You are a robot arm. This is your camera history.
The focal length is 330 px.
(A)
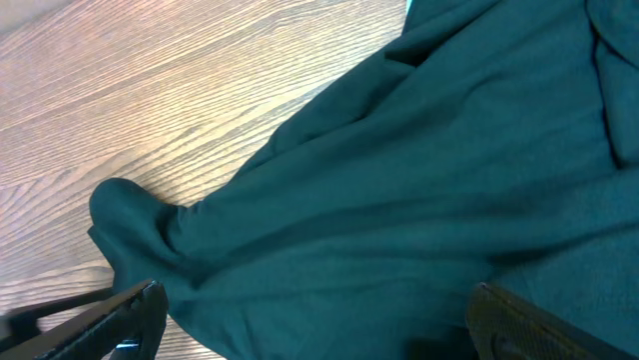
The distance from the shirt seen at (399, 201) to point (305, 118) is 111mm.
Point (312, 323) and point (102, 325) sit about 223mm from each other.
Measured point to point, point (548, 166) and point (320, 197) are 175mm apart.
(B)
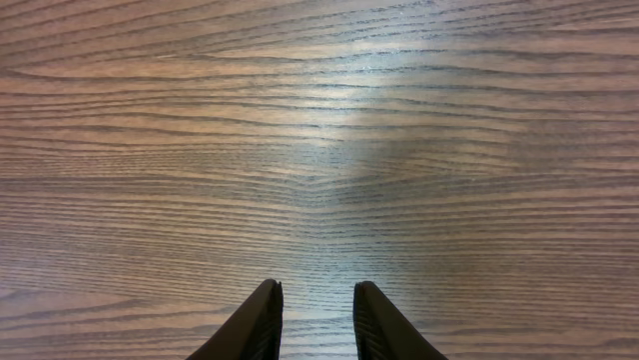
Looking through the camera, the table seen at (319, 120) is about 184mm away.
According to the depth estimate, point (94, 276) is 237mm from the camera.
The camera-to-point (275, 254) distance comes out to 207mm.
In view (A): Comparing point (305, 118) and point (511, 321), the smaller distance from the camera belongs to point (511, 321).
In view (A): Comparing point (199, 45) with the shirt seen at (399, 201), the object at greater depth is point (199, 45).
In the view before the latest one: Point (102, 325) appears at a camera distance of 68mm.
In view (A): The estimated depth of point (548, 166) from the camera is 240mm.
